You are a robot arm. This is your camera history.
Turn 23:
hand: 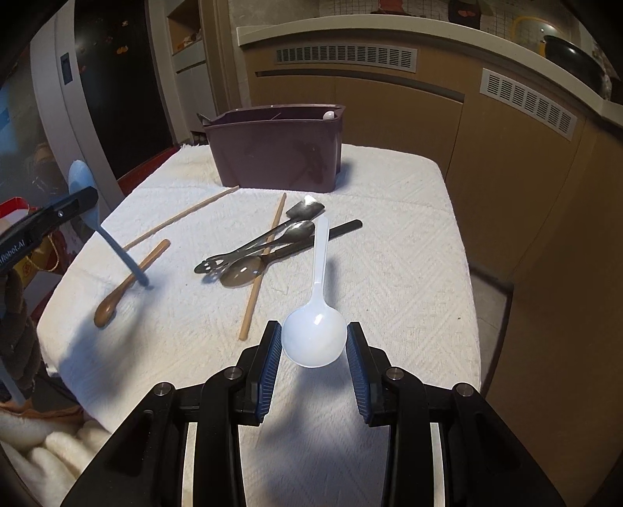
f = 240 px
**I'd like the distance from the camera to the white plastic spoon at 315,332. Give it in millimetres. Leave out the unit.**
120

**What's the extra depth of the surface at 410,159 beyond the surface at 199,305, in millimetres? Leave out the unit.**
164

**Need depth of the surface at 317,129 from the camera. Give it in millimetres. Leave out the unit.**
243

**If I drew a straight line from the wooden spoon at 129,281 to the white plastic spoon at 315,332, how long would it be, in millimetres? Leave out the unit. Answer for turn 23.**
247

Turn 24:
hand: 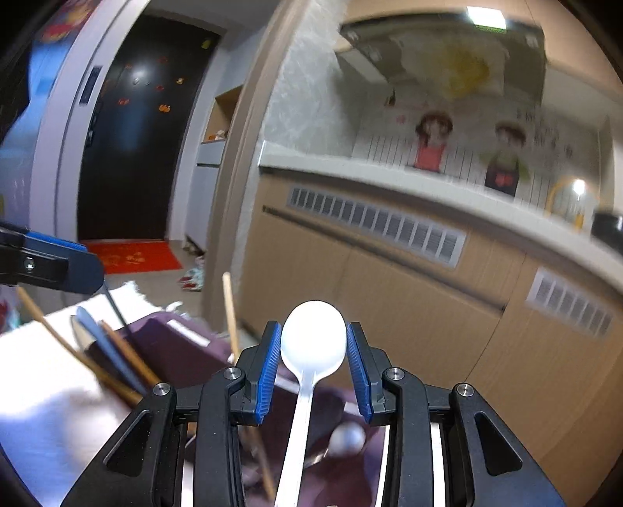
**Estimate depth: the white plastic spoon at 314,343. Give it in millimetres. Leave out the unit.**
106

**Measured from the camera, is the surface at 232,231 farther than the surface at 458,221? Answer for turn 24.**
yes

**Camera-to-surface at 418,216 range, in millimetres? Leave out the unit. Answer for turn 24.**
528

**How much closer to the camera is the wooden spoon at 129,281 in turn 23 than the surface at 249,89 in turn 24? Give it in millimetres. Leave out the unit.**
548

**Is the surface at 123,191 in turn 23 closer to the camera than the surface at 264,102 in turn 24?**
no

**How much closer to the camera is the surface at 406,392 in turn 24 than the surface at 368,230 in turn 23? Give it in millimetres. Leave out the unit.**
200

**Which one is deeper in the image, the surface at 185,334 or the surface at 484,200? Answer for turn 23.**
surface at 484,200

